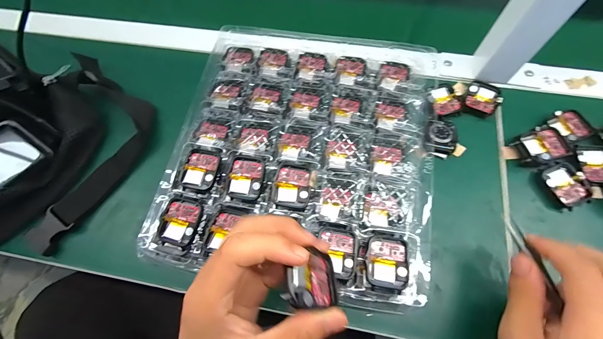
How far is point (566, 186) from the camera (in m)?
0.291
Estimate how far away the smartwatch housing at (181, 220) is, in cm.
27.0
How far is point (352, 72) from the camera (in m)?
0.335
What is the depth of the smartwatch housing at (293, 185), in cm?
28.2
